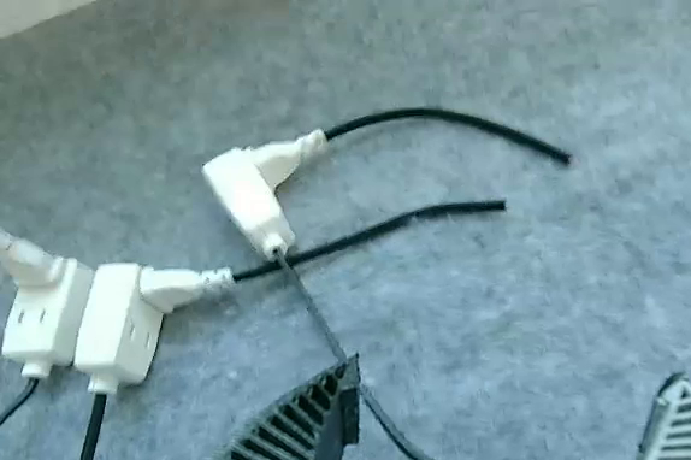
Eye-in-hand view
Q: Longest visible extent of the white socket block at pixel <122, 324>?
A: 6 cm
